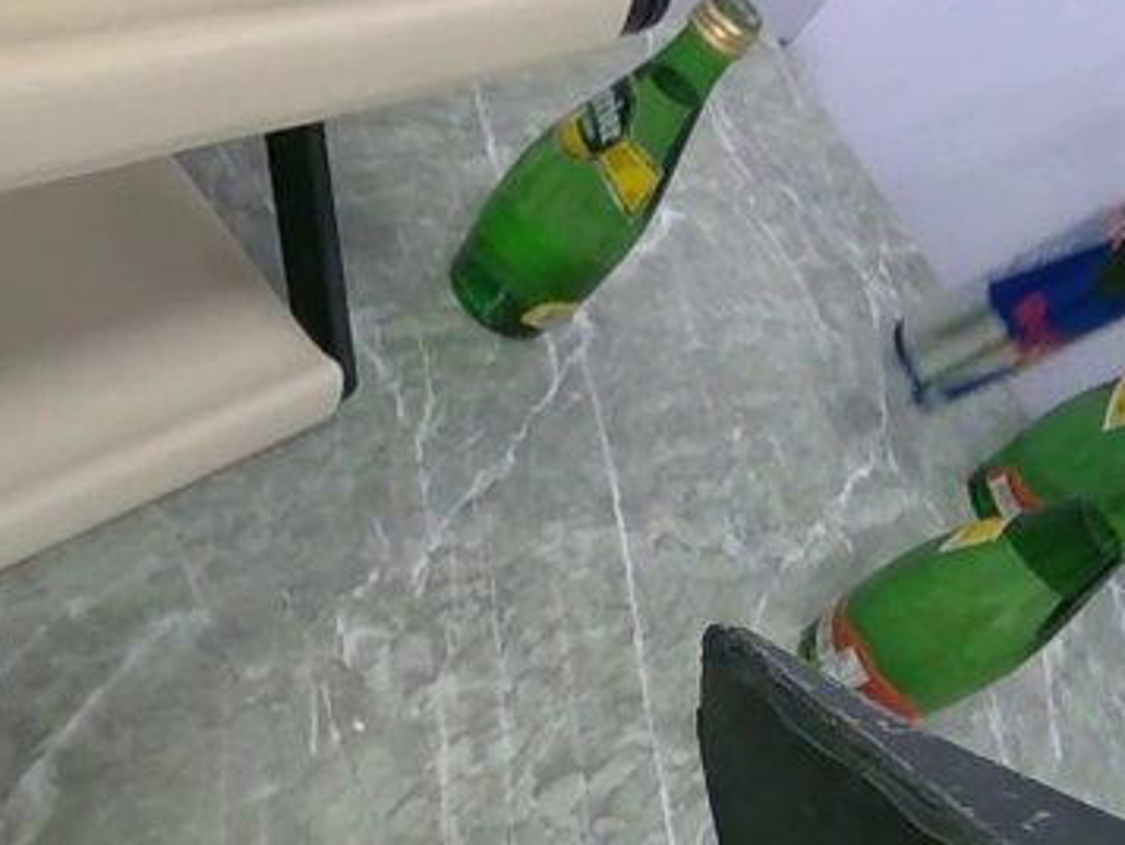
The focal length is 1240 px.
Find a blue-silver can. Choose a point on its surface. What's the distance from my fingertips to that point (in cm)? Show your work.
Where the fingertips would meet: at (340, 647), depth ~ 14.9 cm
Blue-silver can: at (984, 332), depth ~ 61.3 cm
Forward = object depth - fingertip depth = 61.3 - 14.9 = 46.4 cm
Right of the fingertips ~ 30.3 cm
Down from the fingertips ~ -10.1 cm
Distance = sqrt(forward**2 + right**2 + down**2) = sqrt(46.4**2 + 30.3**2 + (-10.1)**2) = 56.3 cm
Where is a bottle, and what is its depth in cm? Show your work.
Pixel: (565, 215)
Edge pixels: (561, 119), (659, 198)
Apparent size = sqrt((659 - 561)**2 + (198 - 119)**2) = 126 px
True size ~ 5.6 cm
Distance = focal length * true size / apparent size = 1240 * 5.6 / 126 = 55.1 cm
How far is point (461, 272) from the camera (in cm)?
60.8
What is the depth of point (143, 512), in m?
0.464
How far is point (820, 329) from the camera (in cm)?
75.9
